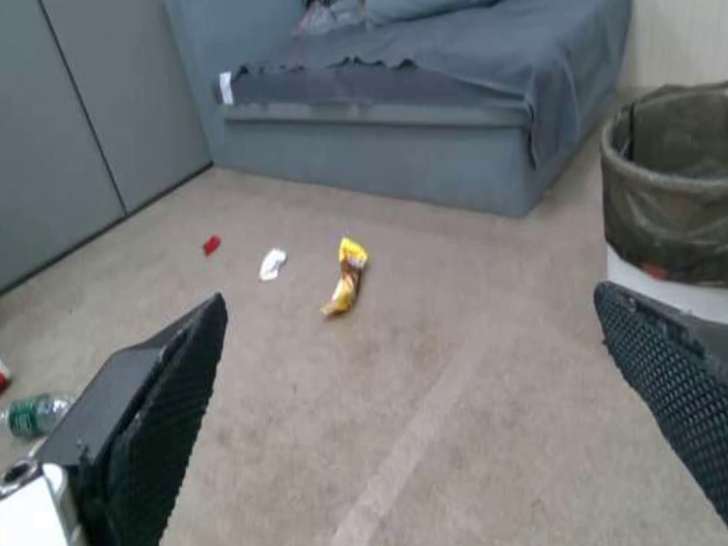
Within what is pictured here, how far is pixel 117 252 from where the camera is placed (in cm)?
147.9

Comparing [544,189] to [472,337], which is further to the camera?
[544,189]

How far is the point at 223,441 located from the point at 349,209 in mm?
707

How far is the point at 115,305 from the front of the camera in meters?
1.200

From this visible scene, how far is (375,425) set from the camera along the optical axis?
67.6 cm

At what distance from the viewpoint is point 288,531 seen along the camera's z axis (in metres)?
0.574

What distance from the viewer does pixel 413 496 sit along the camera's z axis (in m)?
0.573

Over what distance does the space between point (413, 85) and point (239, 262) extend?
586 mm

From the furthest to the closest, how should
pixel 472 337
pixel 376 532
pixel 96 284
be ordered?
pixel 96 284
pixel 472 337
pixel 376 532

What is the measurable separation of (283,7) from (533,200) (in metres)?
1.325

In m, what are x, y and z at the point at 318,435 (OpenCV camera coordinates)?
(-0.072, 0.194, 0.689)

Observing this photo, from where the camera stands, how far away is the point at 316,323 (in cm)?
91.5

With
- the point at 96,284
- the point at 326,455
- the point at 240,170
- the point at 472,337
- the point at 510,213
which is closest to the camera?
the point at 326,455

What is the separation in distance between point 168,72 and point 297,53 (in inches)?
23.21

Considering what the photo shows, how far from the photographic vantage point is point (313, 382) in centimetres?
78.6

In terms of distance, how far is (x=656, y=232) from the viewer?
532 millimetres

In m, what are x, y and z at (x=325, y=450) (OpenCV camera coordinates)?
(-0.058, 0.204, 0.664)

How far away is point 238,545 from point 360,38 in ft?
4.077

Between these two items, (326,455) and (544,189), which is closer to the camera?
(326,455)

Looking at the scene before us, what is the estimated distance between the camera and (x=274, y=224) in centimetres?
134.9

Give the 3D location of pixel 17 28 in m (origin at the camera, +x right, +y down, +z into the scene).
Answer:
(-1.094, -0.579, 1.389)

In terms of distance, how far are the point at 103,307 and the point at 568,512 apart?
119.7cm

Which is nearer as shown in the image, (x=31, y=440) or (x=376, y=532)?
(x=376, y=532)
